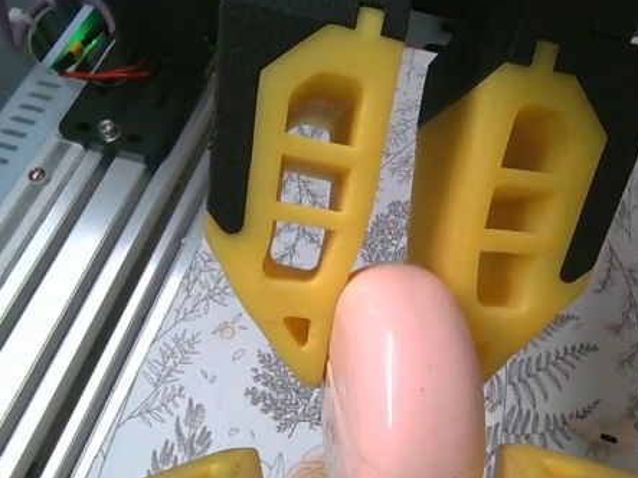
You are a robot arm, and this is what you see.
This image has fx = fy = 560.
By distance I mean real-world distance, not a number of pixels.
straight-line distance the spot at pixel (84, 209) to the spot at pixel (231, 398)	15.3 cm
camera depth of the spot at pixel (484, 5)	9.9 cm
the spot at pixel (84, 209) distance to camera	35.5 cm
the spot at pixel (386, 252)-the spot at pixel (621, 189) closer to camera	the spot at pixel (621, 189)
3D distance between the spot at pixel (621, 189) and the spot at pixel (26, 176)	36.2 cm
